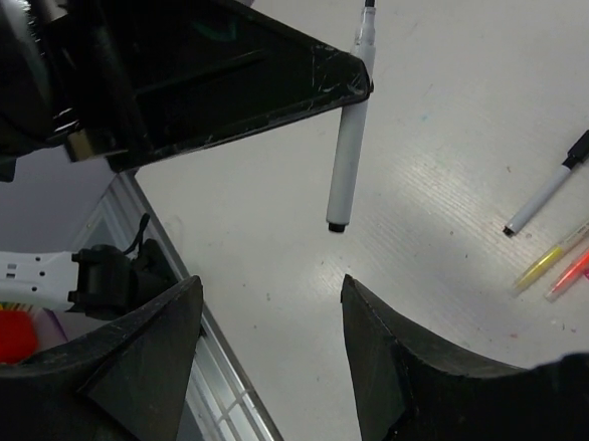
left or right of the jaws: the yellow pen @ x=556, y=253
Right
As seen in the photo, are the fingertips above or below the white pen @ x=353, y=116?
Below
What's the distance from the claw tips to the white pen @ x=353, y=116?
0.071 metres
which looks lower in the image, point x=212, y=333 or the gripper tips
Point x=212, y=333
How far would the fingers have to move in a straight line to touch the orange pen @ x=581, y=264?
0.287 metres
